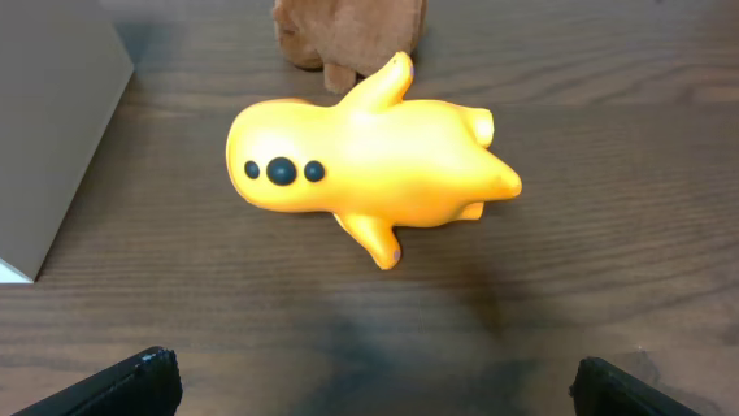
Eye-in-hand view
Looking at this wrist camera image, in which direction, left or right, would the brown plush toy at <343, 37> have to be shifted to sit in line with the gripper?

right

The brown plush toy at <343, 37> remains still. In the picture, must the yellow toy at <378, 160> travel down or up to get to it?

up

